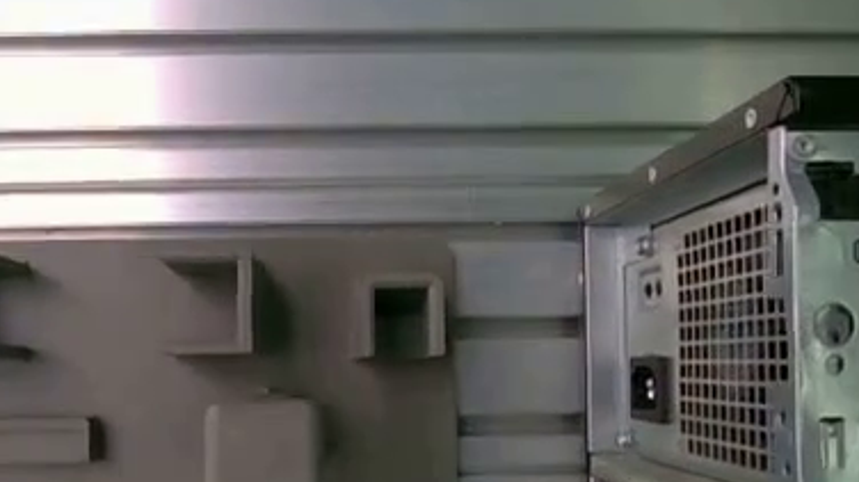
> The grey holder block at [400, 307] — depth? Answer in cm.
34.7cm
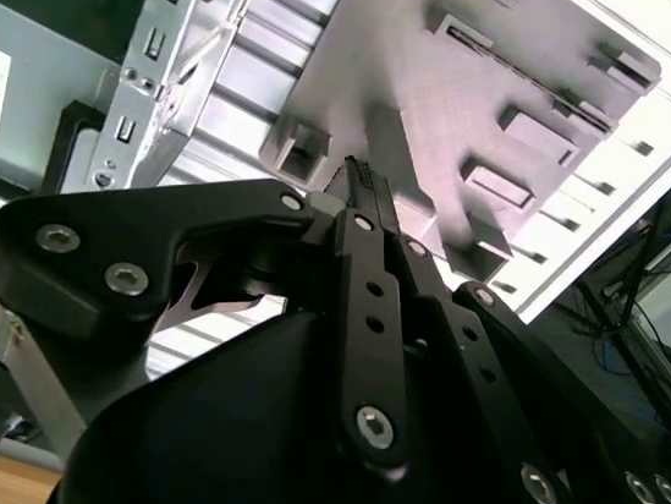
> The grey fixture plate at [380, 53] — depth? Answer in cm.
33.1cm
